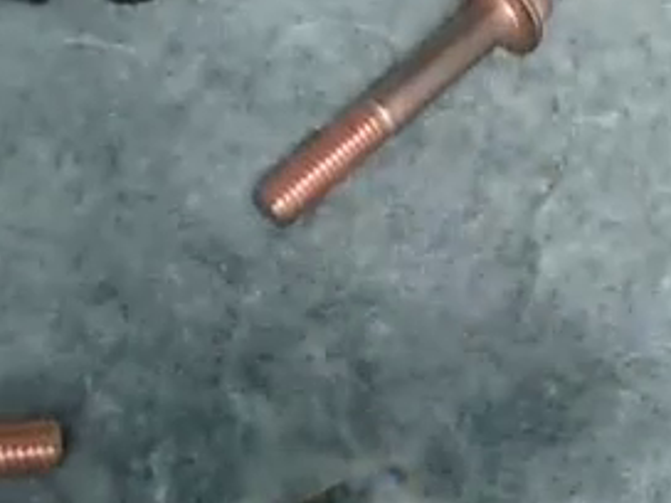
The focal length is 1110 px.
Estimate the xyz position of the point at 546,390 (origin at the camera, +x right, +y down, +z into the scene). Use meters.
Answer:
(0.038, 0.025, 0.197)

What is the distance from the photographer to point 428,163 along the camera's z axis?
0.717ft

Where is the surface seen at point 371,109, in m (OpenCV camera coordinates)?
(0.007, -0.027, 0.214)

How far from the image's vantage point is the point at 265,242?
0.209m

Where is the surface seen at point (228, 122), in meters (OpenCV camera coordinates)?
(-0.020, -0.025, 0.221)

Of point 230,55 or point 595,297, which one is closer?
point 595,297

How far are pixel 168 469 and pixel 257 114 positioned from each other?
0.238 feet

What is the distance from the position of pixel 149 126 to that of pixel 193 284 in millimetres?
35

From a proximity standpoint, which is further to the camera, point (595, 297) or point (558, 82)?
point (558, 82)

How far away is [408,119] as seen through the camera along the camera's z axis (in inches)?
8.56

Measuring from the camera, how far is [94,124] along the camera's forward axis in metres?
0.219

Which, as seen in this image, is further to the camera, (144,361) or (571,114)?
(571,114)

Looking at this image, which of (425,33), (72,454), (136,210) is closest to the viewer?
(72,454)

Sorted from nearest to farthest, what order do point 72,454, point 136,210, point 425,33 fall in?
point 72,454 → point 136,210 → point 425,33

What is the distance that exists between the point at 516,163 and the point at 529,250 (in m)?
0.020

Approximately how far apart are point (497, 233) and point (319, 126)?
4.1 cm

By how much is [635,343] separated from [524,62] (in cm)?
6.6

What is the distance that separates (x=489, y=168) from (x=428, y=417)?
0.054 meters

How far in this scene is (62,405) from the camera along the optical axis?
193mm

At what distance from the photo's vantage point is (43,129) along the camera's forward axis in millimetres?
218

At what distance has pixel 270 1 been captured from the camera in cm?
23.6

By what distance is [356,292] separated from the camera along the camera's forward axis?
205 millimetres

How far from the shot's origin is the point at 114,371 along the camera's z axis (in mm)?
196
